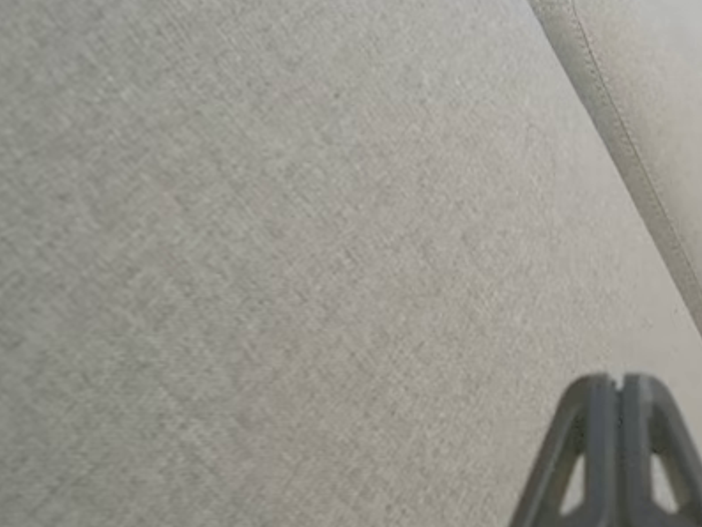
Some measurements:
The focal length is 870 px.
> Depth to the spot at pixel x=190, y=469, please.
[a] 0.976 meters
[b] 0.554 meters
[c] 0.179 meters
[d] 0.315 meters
[c] 0.179 meters
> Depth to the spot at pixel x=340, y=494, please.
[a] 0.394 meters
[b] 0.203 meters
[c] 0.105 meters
[b] 0.203 meters
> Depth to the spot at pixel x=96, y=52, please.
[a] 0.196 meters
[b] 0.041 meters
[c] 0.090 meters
[a] 0.196 meters
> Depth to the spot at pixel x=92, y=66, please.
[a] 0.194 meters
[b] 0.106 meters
[a] 0.194 meters
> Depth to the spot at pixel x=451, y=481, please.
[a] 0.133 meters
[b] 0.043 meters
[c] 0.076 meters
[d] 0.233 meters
[d] 0.233 meters
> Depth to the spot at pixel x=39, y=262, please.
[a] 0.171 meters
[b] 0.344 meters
[a] 0.171 meters
